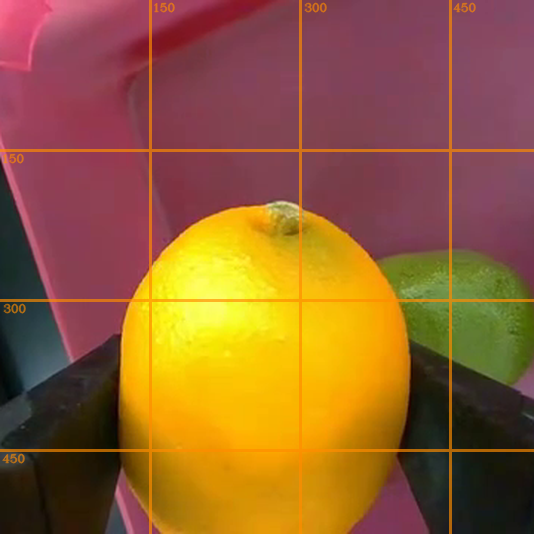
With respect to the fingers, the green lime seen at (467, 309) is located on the right.
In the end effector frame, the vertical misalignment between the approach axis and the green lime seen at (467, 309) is 0.6 centimetres up.
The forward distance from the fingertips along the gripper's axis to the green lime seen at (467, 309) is 1.1 centimetres.
